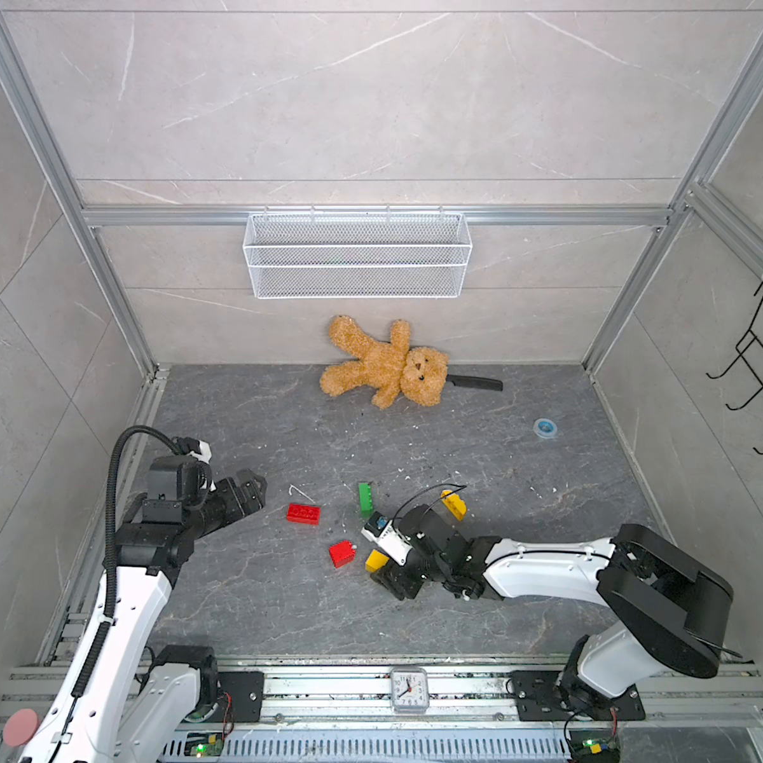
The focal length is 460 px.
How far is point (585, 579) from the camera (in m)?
0.50
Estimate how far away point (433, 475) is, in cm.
102.1
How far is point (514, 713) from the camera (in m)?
0.74
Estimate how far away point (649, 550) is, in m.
0.48
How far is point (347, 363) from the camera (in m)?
1.14
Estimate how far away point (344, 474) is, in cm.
102.4
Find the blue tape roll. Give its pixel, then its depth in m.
(545, 428), 1.103 m
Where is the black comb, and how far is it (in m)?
(479, 383), 1.196 m
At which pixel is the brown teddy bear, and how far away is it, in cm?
(393, 367), 113.4 cm
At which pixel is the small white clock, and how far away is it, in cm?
(410, 688), 74.7 cm
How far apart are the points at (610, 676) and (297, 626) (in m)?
0.49
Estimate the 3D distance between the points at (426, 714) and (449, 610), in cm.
17.0
